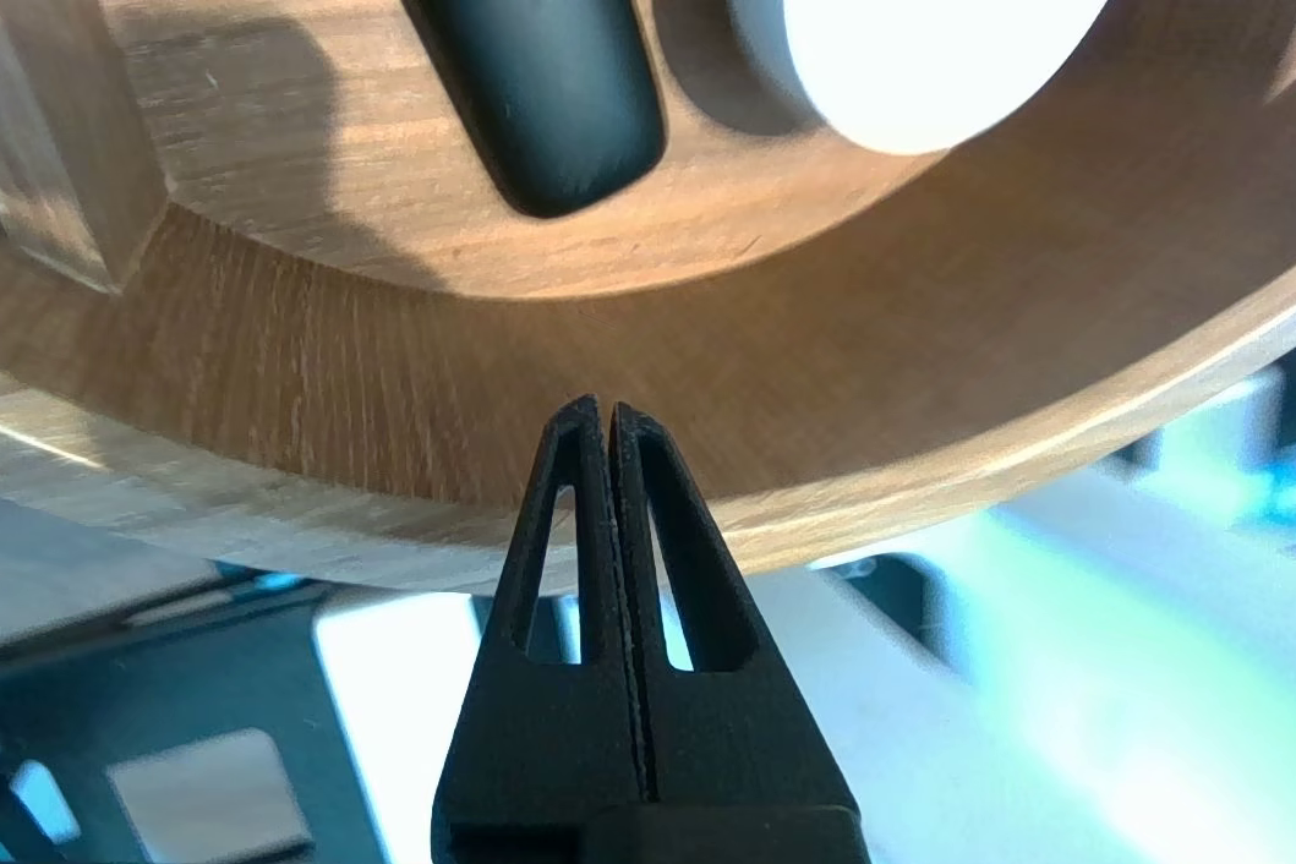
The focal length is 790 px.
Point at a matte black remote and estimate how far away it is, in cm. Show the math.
Position in the image: (541, 59)
Opposite edges: (462, 118), (641, 38)
Apparent size = √((641 - 462)² + (118 - 38)²) = 196 px
Physical size ≈ 4.7 cm
Distance from the camera = focal length × physical size / apparent size = 790 × 4.7 / 196 = 18.9 cm
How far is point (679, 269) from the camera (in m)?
0.234
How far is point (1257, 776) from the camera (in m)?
0.172
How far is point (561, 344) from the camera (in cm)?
20.6
